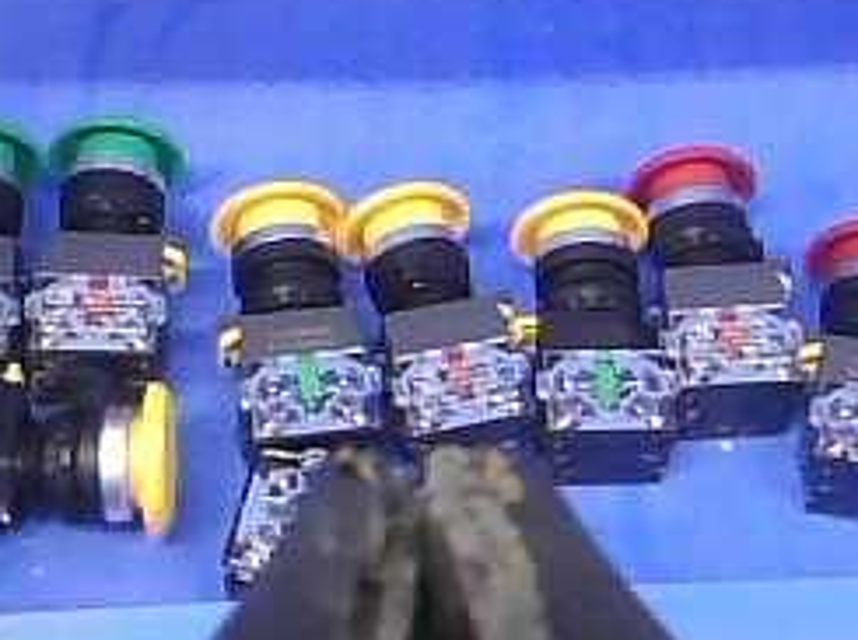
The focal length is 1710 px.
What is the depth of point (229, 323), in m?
0.45
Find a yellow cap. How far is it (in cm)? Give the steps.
Location: (400, 204)
Edges: (342, 233), (463, 199)
Span in the image = √((463 − 342)² + (233 − 199)²) = 126 px
True span ≈ 3.5 cm
Distance from the camera = focal length × true span / span in the image = 1710 × 3.5 / 126 = 47.5 cm
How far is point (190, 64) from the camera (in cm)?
54.3
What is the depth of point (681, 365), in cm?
44.7
